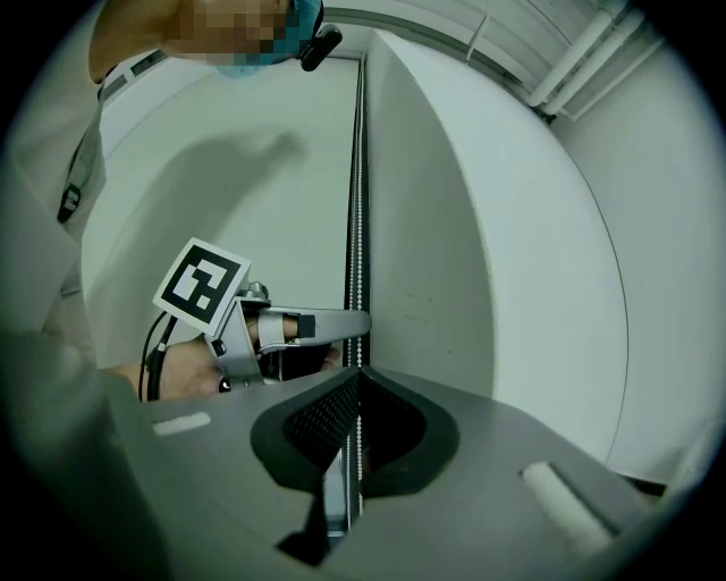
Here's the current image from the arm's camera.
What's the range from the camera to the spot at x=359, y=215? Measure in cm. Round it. 30cm or so.
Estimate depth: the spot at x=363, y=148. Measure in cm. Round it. Roughly 34cm from the viewpoint.
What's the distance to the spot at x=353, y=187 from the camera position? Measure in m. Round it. Estimated at 0.31m.
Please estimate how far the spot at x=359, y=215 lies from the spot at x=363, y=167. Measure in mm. Estimated: 131mm.
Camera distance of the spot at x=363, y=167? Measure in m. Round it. Roughly 0.33m from the viewpoint.
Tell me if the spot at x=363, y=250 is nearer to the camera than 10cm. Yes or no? no
